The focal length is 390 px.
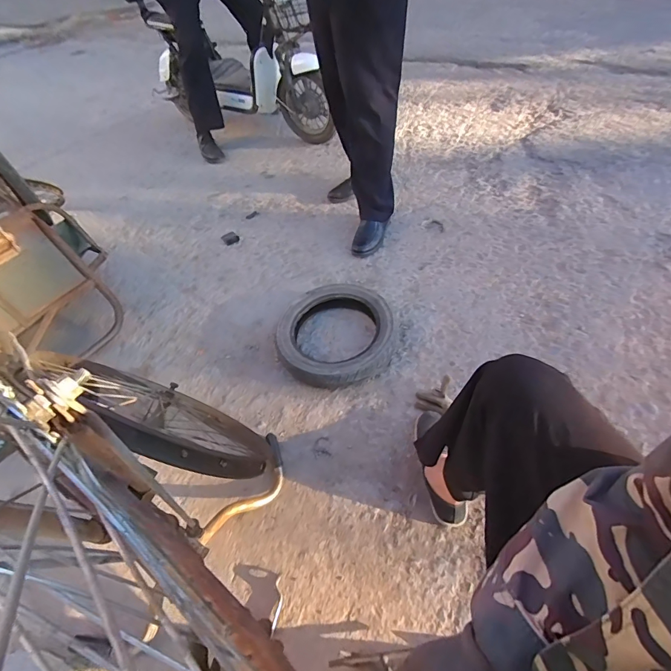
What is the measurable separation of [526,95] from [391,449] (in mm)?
2425

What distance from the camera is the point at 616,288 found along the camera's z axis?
4.126 feet

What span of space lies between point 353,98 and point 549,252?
84.5 cm

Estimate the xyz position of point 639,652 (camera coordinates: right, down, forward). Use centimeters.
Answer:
(15.0, 15.7, 19.4)

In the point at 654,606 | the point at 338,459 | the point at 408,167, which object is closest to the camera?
the point at 654,606

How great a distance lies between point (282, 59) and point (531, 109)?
4.564 ft

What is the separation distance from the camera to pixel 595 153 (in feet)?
6.021

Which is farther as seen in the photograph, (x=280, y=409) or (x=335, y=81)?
(x=335, y=81)

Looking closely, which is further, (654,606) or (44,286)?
(44,286)

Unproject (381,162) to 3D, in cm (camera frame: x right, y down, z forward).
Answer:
(16.2, -60.6, 138.2)

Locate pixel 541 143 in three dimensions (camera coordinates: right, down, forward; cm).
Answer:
(99.7, -93.0, 190.7)

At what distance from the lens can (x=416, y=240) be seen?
1.486 m

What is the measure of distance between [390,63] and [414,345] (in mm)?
891

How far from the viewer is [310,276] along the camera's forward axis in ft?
4.718

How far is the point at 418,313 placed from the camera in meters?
1.248

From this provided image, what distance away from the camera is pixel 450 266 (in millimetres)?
1376

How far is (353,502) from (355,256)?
0.866 metres

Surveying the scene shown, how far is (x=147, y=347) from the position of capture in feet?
4.324

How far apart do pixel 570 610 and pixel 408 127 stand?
7.274 ft

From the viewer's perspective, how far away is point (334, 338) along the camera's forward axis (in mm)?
1229

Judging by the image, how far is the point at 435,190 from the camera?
67.08 inches

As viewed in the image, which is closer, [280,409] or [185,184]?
[280,409]

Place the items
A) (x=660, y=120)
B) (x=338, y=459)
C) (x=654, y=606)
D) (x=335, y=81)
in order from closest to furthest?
1. (x=654, y=606)
2. (x=338, y=459)
3. (x=335, y=81)
4. (x=660, y=120)
